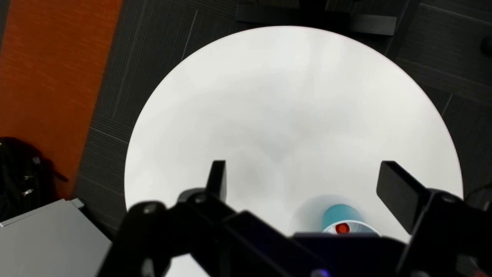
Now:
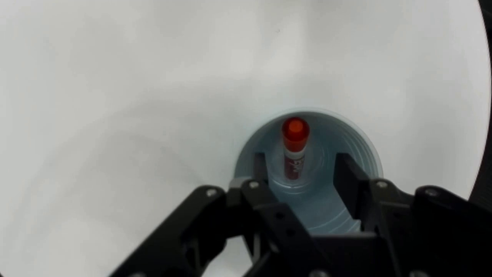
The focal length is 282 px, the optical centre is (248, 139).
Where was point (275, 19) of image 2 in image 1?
[313, 143]
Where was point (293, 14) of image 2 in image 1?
[324, 139]
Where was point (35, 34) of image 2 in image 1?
[179, 169]
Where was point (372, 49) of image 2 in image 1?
[375, 152]
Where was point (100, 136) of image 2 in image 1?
hidden
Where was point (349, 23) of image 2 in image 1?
[359, 139]
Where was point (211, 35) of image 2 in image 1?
[278, 156]
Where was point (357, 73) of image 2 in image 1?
[369, 166]
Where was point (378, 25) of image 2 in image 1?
[376, 137]
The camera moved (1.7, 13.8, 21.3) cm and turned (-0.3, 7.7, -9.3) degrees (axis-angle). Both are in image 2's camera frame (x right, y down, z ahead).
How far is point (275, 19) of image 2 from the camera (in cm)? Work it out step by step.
Same point in image 1: (313, 143)
Lens distortion: small
Without the rotation = (313, 143) rotated by (0.3, -7.7, 9.3) degrees = (273, 149)
Parallax in y = 149 − 19 = 130 px
Pixels from centre = 149 − 139 = 10 px
Depth = (focal length × move down − pixels from centre × move ahead) / parallax = (282 × 13.8 − 10 × 21.3) / 130 = (3891.6 − 213) / 130 = 3678.6 / 130 = 28.3 cm
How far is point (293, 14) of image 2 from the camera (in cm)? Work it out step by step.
Same point in image 1: (324, 139)
Lens distortion: small
Without the rotation = (324, 139) rotated by (0.3, -7.7, 9.3) degrees = (284, 146)
Parallax in y = 146 − 14 = 132 px
Pixels from centre = 146 − 139 = 7 px
Depth = (focal length × move down − pixels from centre × move ahead) / parallax = (282 × 13.8 − 7 × 21.3) / 132 = (3891.6 − 149.1) / 132 = 3742.5 / 132 = 28.4 cm
